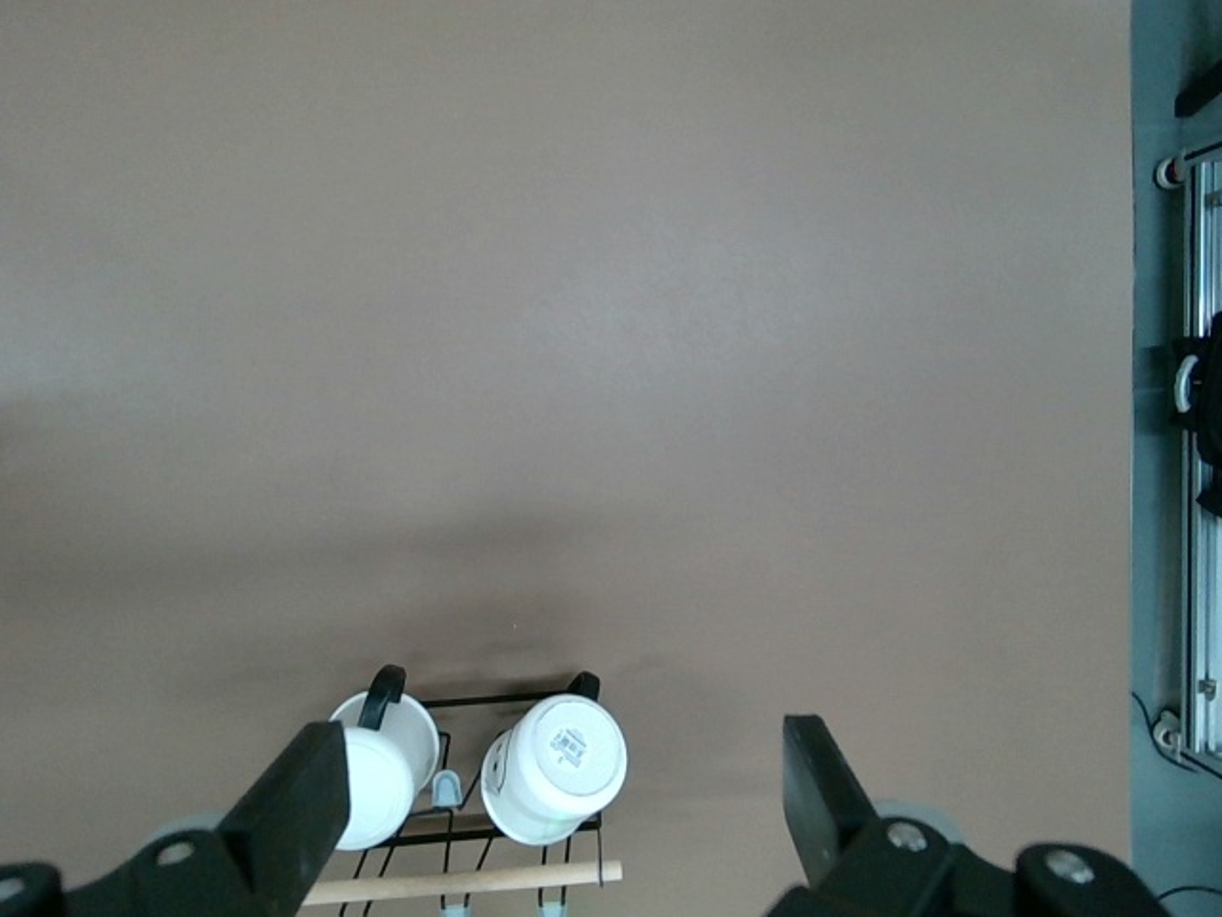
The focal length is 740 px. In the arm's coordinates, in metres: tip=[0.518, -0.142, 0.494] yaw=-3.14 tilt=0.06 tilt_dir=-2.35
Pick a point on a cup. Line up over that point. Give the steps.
Cup: pixel (554, 772)
Going straight down, the gripper lands at: (573, 489)
Gap right in the image ≈ -0.016 m
Gap up in the image ≈ -0.187 m
Image right, in the arm's axes = (cos(yaw), sin(yaw)) = (cos(-3.14), sin(-3.14)) = (-1.000, -0.002)
Image up, in the arm's axes = (-sin(yaw), cos(yaw)) = (0.002, -1.000)
Move = gap right * image right + gap up * image up = -0.016 * (-1.000, -0.002) + (-0.187) * (0.002, -1.000) = (0.016, 0.187) m
New position = tip + move = (0.518, -0.142) + (0.016, 0.187) = (0.534, 0.045) m
Distance to move = sqrt(0.016^2 + 0.187^2) = 0.188 m
Lined up already (within 0.02 m)? 0.188 >= 0.02, so no
